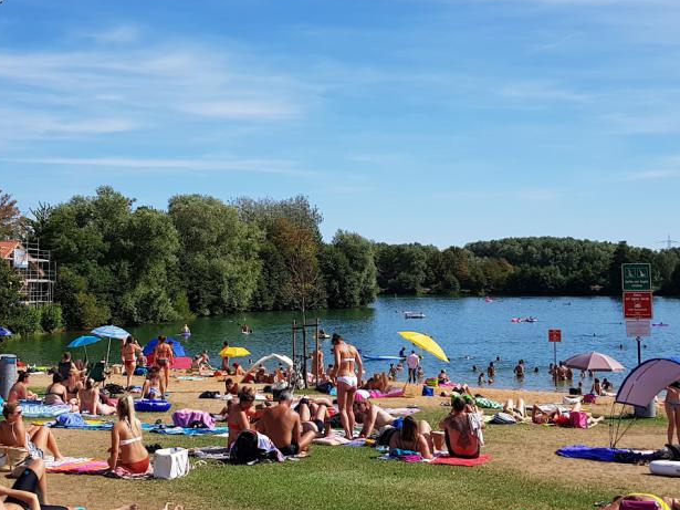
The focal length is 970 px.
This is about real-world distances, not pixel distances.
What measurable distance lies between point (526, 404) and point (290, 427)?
1339 cm

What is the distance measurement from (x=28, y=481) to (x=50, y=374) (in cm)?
2034

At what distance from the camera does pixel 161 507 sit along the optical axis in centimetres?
1024

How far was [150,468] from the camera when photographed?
39.3 ft

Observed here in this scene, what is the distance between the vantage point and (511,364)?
166 feet

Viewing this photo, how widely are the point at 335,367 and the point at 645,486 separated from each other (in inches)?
345

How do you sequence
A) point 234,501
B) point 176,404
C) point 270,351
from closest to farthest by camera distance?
point 234,501 → point 176,404 → point 270,351

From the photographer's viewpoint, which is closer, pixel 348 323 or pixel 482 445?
pixel 482 445

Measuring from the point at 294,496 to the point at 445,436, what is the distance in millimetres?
4146

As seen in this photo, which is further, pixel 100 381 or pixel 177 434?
pixel 100 381

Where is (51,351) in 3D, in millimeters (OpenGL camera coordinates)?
(-15111, -5034, -49830)

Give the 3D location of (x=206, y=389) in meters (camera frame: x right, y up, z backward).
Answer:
(-3.61, -3.64, -25.89)

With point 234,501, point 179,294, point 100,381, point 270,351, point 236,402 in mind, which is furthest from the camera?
point 179,294

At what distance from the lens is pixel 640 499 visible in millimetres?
9264

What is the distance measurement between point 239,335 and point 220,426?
140 feet

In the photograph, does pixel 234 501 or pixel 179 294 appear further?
pixel 179 294

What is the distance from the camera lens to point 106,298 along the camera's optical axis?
65.4m

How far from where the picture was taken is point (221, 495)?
10931 millimetres

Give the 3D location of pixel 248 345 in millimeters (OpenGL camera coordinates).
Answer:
(-5186, -5121, -54412)

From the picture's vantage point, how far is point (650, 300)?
1921 cm

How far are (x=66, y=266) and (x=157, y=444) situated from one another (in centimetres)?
5255

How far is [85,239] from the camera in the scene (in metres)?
66.6

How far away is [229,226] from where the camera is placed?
7772 centimetres
